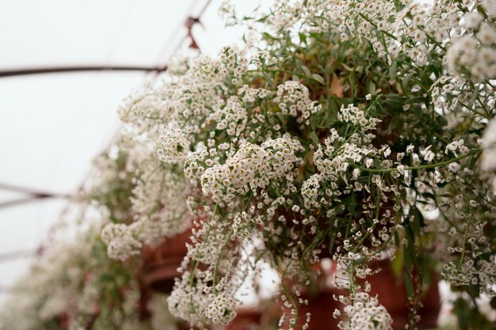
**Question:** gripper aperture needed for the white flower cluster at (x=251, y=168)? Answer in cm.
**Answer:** 3.4

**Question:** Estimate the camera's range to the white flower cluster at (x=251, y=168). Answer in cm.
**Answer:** 52.1

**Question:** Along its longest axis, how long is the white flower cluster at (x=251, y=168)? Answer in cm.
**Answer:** 7.5

